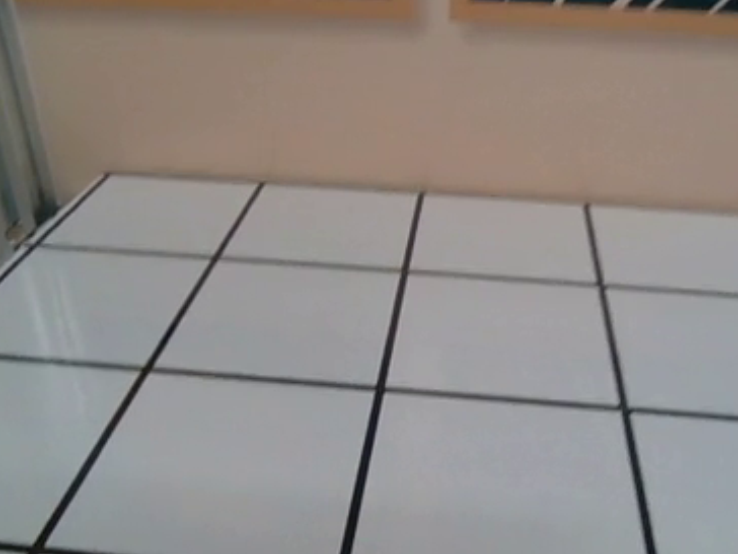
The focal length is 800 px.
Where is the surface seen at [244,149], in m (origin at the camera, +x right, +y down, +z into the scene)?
(-0.075, -0.076, 0.501)

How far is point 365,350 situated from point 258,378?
49mm

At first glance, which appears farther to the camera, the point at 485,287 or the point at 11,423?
the point at 485,287

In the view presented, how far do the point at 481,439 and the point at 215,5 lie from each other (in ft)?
0.966

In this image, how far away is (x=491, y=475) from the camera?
28.2 centimetres

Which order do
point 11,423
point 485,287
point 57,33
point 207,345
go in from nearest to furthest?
point 11,423, point 207,345, point 485,287, point 57,33

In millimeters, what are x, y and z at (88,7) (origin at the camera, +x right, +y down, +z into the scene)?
(-157, -150, 474)

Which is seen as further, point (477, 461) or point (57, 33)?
point (57, 33)

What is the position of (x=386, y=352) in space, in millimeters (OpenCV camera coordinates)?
(8, 33, 353)

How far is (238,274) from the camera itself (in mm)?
410

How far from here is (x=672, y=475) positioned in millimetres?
281

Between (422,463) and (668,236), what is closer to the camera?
(422,463)

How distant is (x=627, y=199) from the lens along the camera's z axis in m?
0.481

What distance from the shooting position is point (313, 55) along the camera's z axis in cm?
46.9

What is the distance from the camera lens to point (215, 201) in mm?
485

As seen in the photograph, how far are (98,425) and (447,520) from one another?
0.140m

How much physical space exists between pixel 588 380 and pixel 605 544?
0.092 m

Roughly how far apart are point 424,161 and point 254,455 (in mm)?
248

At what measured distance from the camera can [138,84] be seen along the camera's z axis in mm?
490

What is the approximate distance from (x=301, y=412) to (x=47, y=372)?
0.365ft

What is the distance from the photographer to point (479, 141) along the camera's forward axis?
0.478m

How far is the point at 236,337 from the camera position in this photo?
36.2cm

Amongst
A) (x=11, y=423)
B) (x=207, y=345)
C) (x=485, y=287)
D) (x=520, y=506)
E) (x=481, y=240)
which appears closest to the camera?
(x=520, y=506)
